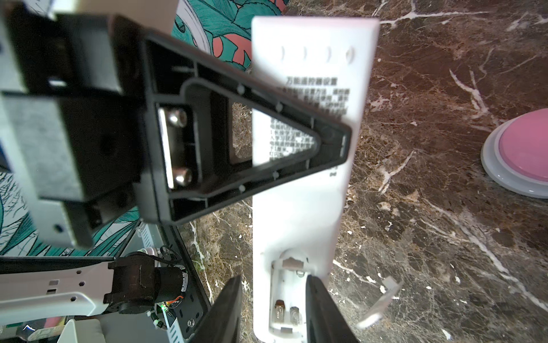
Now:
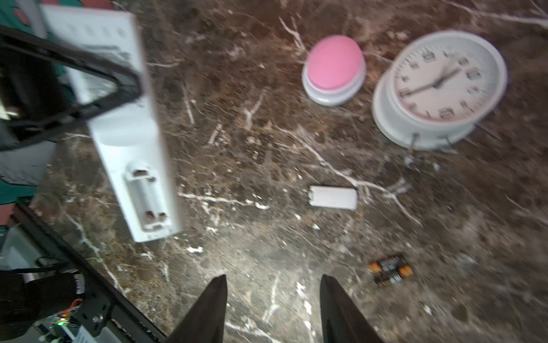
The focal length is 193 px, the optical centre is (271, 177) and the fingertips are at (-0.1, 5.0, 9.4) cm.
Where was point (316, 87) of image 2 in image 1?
[512, 169]
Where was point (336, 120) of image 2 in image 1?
[541, 220]
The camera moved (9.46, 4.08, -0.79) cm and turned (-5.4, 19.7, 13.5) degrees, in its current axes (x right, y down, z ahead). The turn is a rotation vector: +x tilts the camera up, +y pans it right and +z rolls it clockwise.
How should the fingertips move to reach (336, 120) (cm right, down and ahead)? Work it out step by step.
Same point in image 1: (541, 220)
Lens distortion: small
With the camera's turn undone = (541, 220) rotated by (5.4, -19.7, -13.5) degrees = (405, 153)
Disparity in x = 405 - 336 = 69 px
Pixels from centre = 405 - 271 = 134 px
Depth = (focal length × move right - pixels from centre × move ahead) / disparity = (193 × 9.46 - 134 × (-0.79)) / 69 = (1825.78 - (-105.86)) / 69 = 1931.64 / 69 = 28.0 cm
Right of the camera ≈ 9.5 cm
Down from the camera ≈ -7.8 cm
Offset = (right, down, depth) - fingertips = (9.5, -7.8, 28.0) - (-0.1, 5.0, 9.4) = (9.6, -12.8, 18.6) cm
Is that point where the fingertips would close? no
